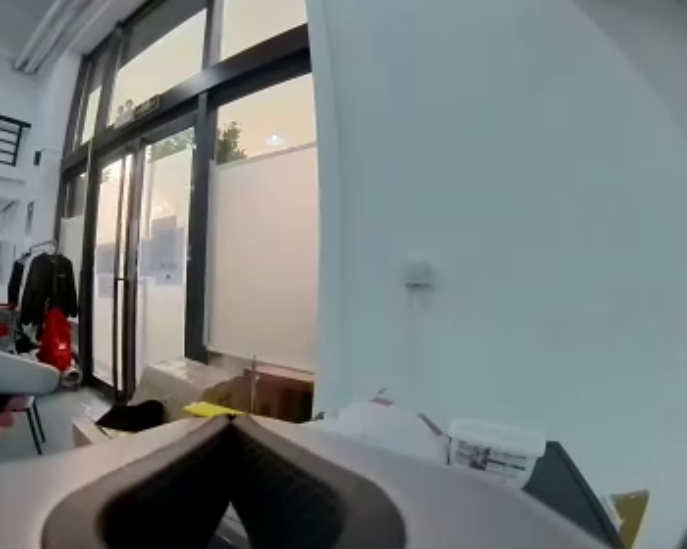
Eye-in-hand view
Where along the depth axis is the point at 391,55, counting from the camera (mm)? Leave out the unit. 1108
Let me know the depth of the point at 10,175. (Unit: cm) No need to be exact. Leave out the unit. 221
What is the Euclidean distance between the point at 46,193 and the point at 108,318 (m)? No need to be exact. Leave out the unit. 1.99
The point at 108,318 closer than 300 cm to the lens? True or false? true
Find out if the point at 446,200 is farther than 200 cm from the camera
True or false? false
